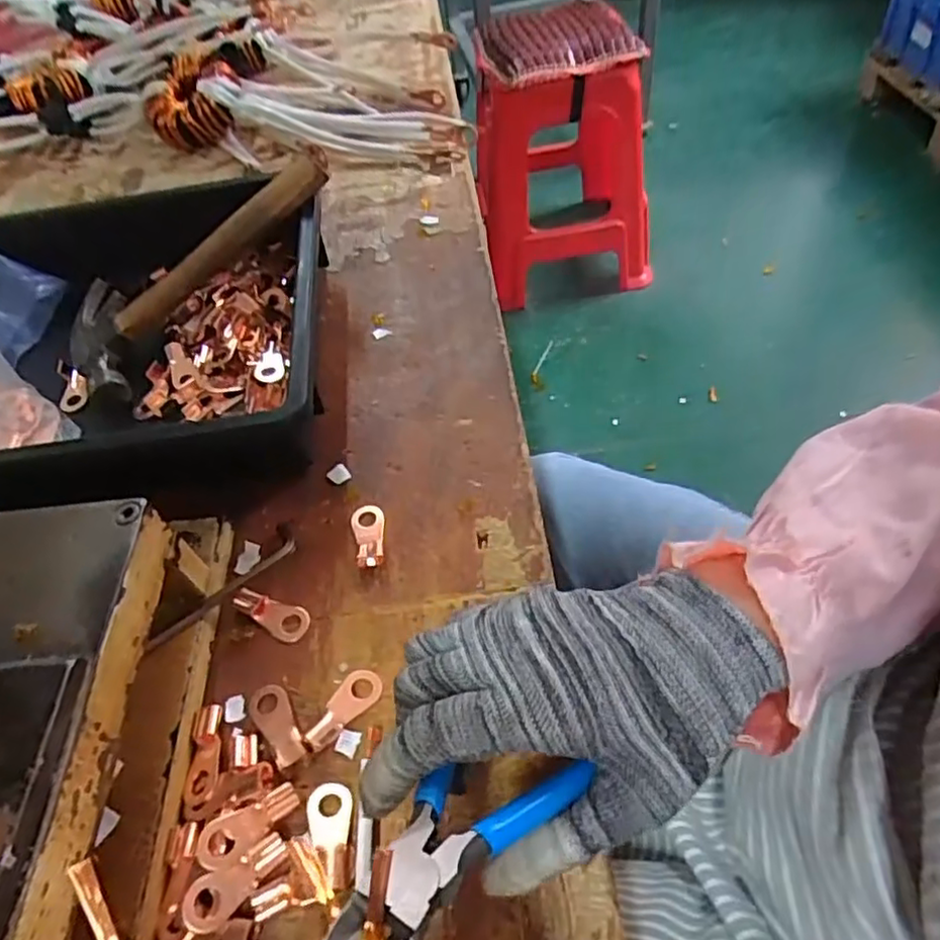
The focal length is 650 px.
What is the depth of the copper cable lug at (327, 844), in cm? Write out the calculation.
Edge pixels: (332, 782), (332, 892)
Real size across the line of sight ≈ 4.6 cm
Size in the image = 892 - 782 = 110 px
Distance = focal length × real size / size in the image = 650 × 4.6 / 110 = 27.2 cm
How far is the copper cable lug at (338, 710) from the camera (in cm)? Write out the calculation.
Edge pixels: (305, 741), (378, 675)
Real size across the line of sight ≈ 4.6 cm
Size in the image = √((378 - 305)² + (741 - 675)²) = 98 px
Distance = focal length × real size / size in the image = 650 × 4.6 / 98 = 30.5 cm
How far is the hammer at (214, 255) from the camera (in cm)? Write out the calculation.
Edge pixels: (307, 151), (91, 385)
Real size across the line of sight ≈ 23.2 cm
Size in the image = √((307 - 91)² + (385 - 151)²) = 318 px
Distance = focal length × real size / size in the image = 650 × 23.2 / 318 = 47.4 cm
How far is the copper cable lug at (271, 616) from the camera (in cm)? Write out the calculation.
Edge pixels: (232, 601), (309, 627)
Real size across the line of sight ≈ 4.3 cm
Size in the image = √((309 - 232)² + (627 - 601)²) = 81 px
Distance = focal length × real size / size in the image = 650 × 4.3 / 81 = 34.5 cm
